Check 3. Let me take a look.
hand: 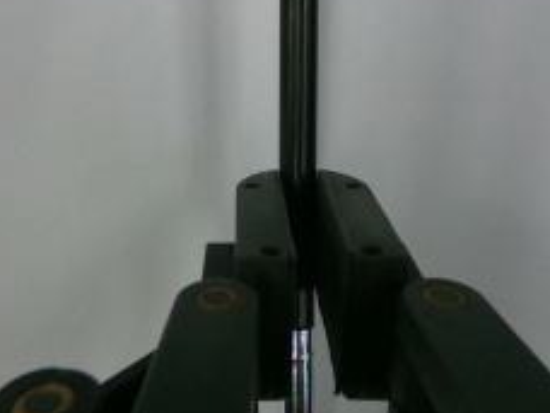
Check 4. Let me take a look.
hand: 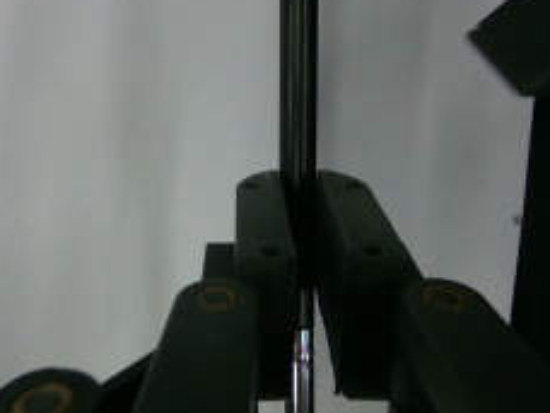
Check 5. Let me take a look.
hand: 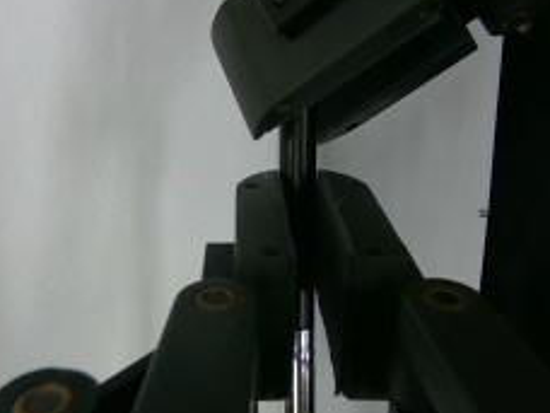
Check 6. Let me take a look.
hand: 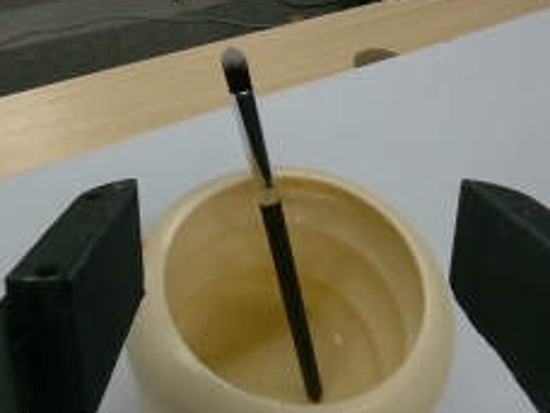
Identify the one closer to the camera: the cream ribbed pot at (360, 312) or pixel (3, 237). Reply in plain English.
Of the cream ribbed pot at (360, 312) and pixel (3, 237), nearest the camera position is the cream ribbed pot at (360, 312).
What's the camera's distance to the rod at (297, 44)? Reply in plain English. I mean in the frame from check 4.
The rod at (297, 44) sits 3.6 inches from the camera.
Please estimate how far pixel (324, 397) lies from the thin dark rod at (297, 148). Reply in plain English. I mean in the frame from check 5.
The Euclidean distance from pixel (324, 397) to the thin dark rod at (297, 148) measures 4.7 inches.
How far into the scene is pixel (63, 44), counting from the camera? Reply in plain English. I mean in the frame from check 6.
The range from the camera to pixel (63, 44) is 58.0 inches.
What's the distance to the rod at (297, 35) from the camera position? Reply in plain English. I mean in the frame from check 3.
The camera sees the rod at (297, 35) at a depth of 3.5 inches.
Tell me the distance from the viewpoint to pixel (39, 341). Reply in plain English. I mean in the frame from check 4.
The estimated depth of pixel (39, 341) from the camera is 6.4 inches.
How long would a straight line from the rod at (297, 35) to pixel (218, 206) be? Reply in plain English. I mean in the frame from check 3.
Between the rod at (297, 35) and pixel (218, 206), the distance is 2.1 inches.
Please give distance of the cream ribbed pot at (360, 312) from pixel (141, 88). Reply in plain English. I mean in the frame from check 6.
The cream ribbed pot at (360, 312) and pixel (141, 88) sit about 10.0 inches from each other.
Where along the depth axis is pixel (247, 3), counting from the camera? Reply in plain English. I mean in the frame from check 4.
Pixel (247, 3) is at a depth of 6.6 inches.
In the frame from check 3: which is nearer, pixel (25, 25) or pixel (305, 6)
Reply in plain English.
Of pixel (305, 6) and pixel (25, 25), the one nearer the lens is pixel (305, 6).
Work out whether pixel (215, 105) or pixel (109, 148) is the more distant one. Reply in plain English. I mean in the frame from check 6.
Between pixel (215, 105) and pixel (109, 148), the greater distance from the camera belongs to pixel (215, 105).
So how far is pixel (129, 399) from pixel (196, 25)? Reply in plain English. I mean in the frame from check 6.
Taking depth into account, pixel (129, 399) and pixel (196, 25) are 60.6 inches apart.
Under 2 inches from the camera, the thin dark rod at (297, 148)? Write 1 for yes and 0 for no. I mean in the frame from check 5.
0
